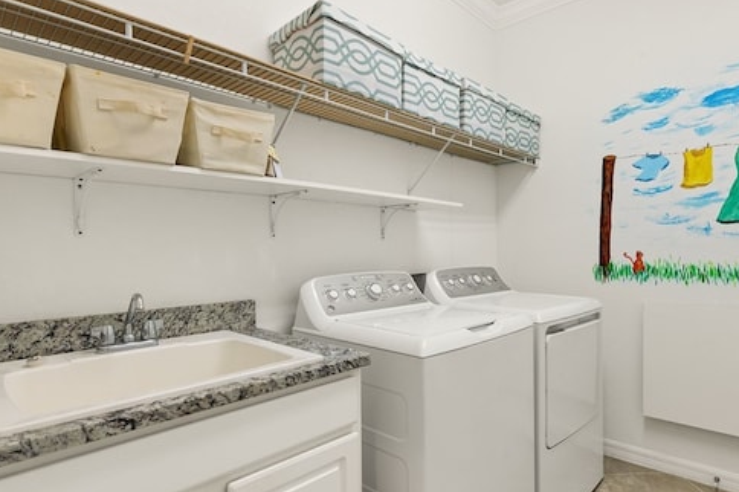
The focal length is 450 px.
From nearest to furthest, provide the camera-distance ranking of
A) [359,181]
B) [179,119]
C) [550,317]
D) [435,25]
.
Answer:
[179,119]
[550,317]
[359,181]
[435,25]

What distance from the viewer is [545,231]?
2774mm

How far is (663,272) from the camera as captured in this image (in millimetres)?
2278

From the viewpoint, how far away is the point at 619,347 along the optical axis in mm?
2453

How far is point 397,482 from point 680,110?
90.7 inches

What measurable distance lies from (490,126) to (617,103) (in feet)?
2.67

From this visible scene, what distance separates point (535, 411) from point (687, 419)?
3.62 feet

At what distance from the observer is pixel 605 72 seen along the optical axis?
2.55 m

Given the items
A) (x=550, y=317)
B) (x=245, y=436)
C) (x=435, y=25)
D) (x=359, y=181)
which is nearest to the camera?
(x=245, y=436)

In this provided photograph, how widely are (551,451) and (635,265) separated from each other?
121 centimetres

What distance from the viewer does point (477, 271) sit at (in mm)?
2497

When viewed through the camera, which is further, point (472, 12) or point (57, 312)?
point (472, 12)

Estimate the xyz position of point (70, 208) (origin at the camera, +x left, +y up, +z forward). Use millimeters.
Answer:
(865, 107, 1395)

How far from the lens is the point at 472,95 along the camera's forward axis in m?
2.24

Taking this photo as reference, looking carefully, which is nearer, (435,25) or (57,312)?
(57,312)

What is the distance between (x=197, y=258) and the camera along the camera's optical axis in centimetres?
165

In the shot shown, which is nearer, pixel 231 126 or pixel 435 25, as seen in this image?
pixel 231 126

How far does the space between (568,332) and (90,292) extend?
1.79 metres

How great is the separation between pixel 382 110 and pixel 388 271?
75cm

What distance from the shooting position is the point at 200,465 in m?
0.96

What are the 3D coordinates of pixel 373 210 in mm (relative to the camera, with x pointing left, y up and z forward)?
(-27, 178, 2257)

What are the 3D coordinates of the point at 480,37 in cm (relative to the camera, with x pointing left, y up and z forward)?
(-75, 138, 295)

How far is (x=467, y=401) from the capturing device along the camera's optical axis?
142 centimetres
